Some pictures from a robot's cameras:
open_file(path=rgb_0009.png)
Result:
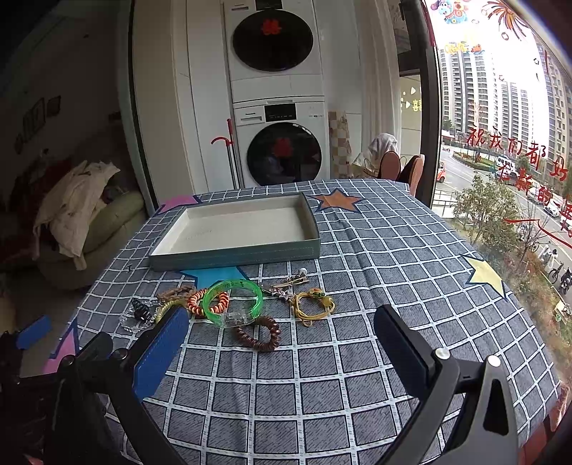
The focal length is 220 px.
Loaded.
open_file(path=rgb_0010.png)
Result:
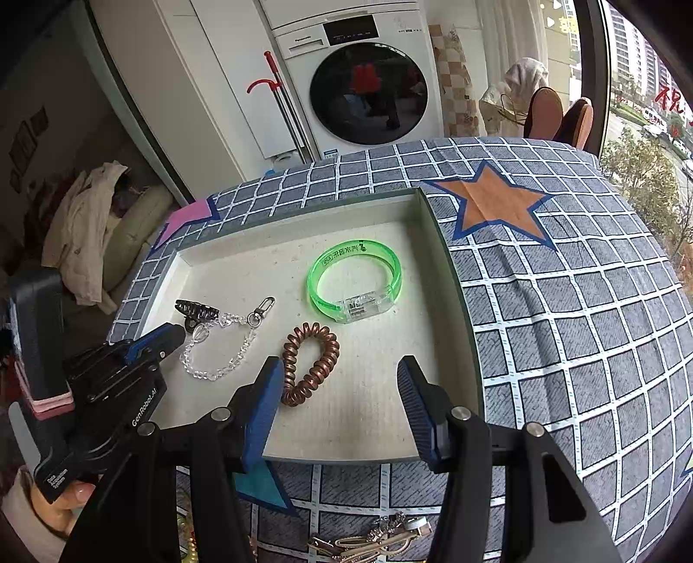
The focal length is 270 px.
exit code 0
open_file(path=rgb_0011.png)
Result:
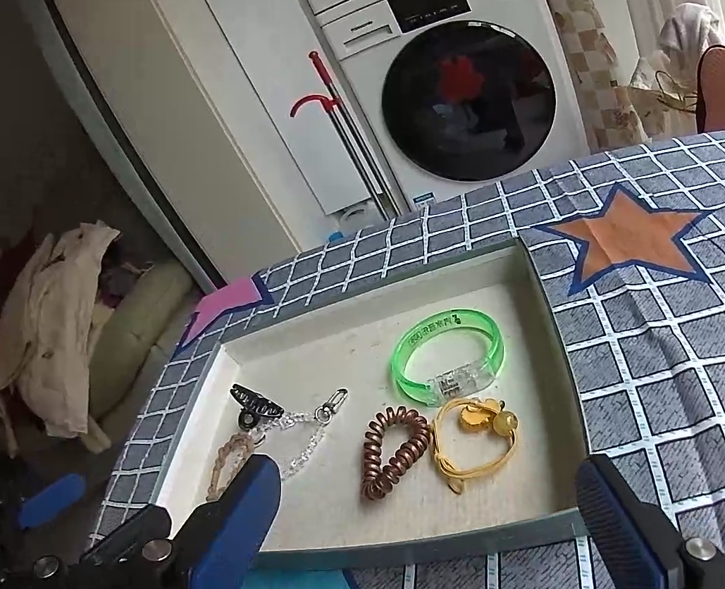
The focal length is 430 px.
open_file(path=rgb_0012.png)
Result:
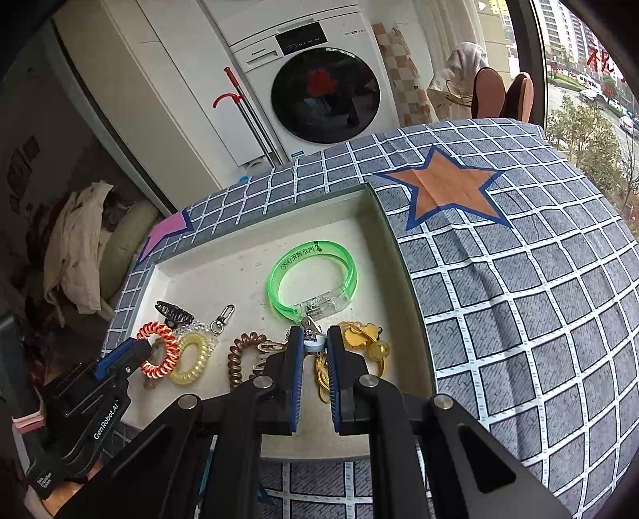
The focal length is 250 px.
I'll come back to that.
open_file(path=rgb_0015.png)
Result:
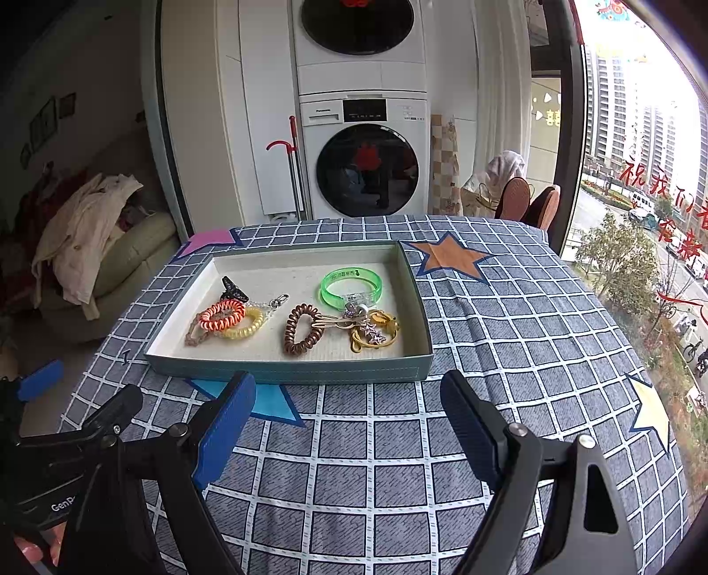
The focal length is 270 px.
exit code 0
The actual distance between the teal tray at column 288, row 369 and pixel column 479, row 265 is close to 31.6 cm.
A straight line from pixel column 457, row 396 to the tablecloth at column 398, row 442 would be 12.8 cm long.
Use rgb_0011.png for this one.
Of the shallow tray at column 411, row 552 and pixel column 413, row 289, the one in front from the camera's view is the shallow tray at column 411, row 552.
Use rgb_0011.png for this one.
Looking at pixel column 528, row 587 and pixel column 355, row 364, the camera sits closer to pixel column 528, row 587.
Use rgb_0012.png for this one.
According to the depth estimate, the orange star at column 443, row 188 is 22.3 cm from the camera.
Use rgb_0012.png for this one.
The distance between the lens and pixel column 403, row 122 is 104.2 cm.
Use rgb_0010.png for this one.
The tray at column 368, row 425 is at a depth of 15.1 cm.
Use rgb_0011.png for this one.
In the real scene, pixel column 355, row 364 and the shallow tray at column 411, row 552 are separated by 16.9 cm, point to point.
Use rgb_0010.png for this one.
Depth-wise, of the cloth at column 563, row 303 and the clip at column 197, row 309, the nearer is the cloth.
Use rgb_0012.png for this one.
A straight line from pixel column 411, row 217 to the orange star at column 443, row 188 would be 5.9 cm long.
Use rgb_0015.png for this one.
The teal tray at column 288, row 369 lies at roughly 22.1 cm from the camera.
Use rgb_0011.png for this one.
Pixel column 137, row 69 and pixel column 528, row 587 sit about 119.3 cm from each other.
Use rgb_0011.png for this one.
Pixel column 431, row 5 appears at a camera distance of 97.5 cm.
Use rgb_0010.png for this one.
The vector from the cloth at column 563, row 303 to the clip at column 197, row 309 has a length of 31.8 cm.
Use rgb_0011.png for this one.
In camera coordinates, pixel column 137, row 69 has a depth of 87.0 cm.
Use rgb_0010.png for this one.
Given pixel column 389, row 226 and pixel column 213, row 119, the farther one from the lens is pixel column 213, row 119.
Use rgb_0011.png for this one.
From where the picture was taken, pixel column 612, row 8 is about 95.2 cm away.
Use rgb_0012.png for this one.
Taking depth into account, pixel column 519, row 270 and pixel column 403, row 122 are 122.7 cm apart.
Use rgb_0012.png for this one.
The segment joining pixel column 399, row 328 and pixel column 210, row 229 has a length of 29.9 cm.
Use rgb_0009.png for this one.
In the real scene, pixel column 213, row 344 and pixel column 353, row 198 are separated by 46.9 cm, point to point.
